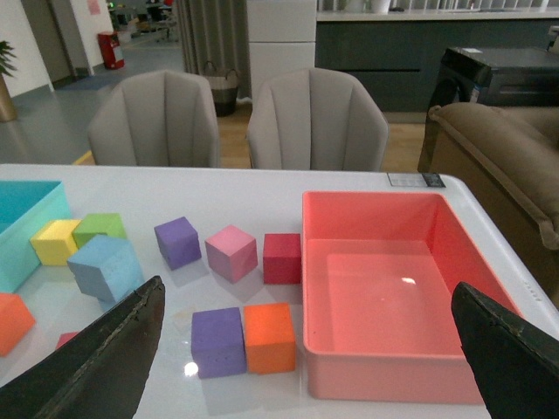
<question>Would the point at (x=432, y=119) be farther from the viewpoint than the point at (x=63, y=198)?</question>
<answer>Yes</answer>
<question>How much more remote from the camera is the point at (x=522, y=137) than the point at (x=220, y=382)?</question>
<answer>Around 744 millimetres</answer>
<question>Depth reading at the point at (x=142, y=120)?</question>
<answer>Around 1209 millimetres</answer>
<question>Quick sanity check: the point at (x=123, y=114) more than 2000 millimetres out from the camera?</question>
<answer>No</answer>
<question>Is the point at (x=200, y=106) less than 480 millimetres out from the lens?</question>
<answer>No</answer>
